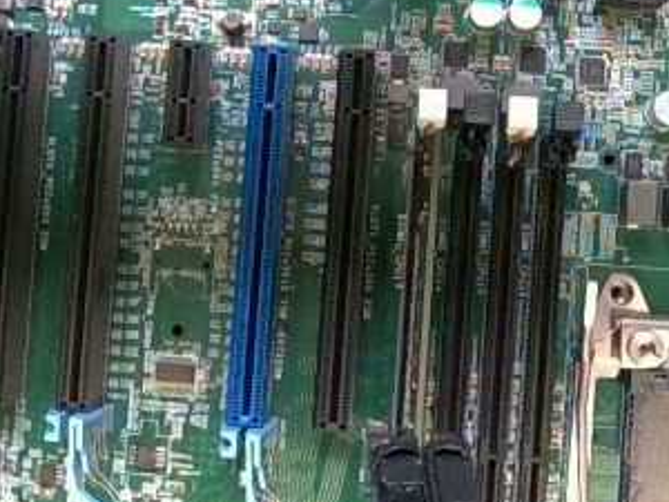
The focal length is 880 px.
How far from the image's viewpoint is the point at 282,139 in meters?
0.21

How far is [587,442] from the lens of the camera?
0.21m

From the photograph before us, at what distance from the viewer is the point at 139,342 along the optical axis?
0.712 feet

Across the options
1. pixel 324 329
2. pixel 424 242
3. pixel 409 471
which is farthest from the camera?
pixel 324 329

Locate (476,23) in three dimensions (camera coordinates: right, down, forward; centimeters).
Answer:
(3.4, -5.4, 20.7)

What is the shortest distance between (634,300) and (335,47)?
0.10 metres

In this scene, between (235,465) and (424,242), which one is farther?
(235,465)

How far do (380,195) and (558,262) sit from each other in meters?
0.05

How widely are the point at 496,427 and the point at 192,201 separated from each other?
0.300 ft

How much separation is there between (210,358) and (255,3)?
8.8 cm

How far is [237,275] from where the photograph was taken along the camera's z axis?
20.9 centimetres

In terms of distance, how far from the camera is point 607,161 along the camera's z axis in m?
0.21

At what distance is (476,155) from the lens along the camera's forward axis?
8.22 inches

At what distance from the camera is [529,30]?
20.7cm

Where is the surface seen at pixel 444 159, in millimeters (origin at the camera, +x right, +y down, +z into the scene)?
(27, -22, 212)

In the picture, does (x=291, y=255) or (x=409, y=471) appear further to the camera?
(x=291, y=255)

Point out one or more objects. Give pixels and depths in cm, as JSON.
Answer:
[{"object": "motherboard", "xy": [195, 259], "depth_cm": 21.7}]

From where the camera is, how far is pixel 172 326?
0.711 ft
